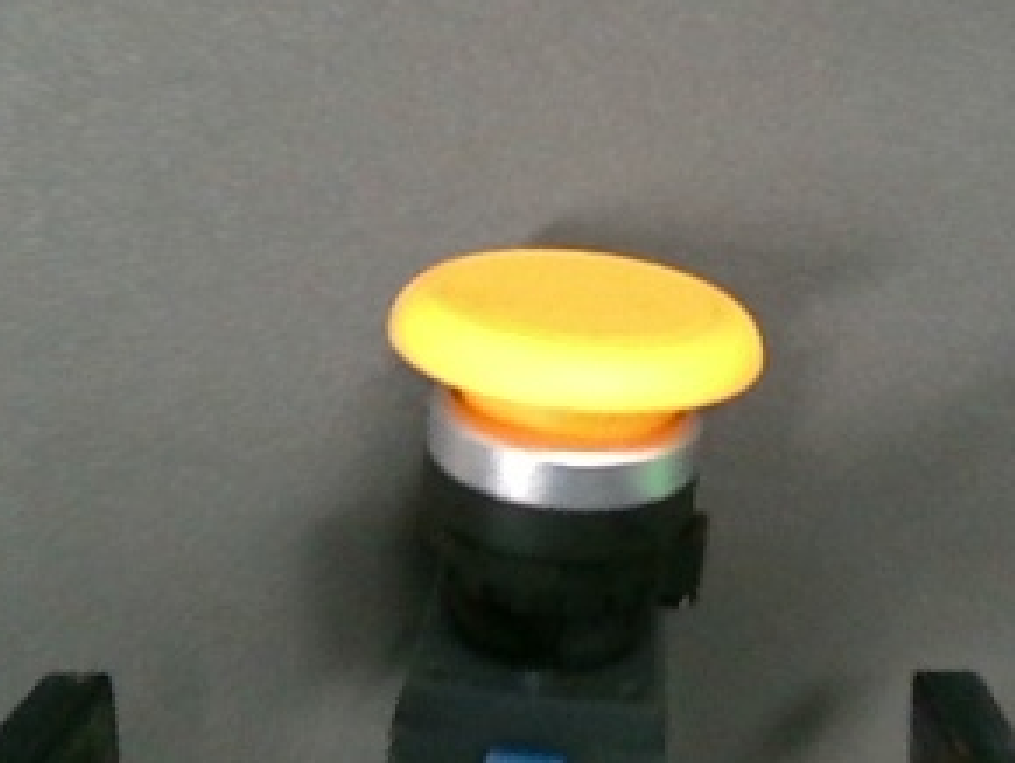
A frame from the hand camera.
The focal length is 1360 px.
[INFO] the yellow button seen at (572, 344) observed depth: 13.6 cm
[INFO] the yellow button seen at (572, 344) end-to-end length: 4.0 cm
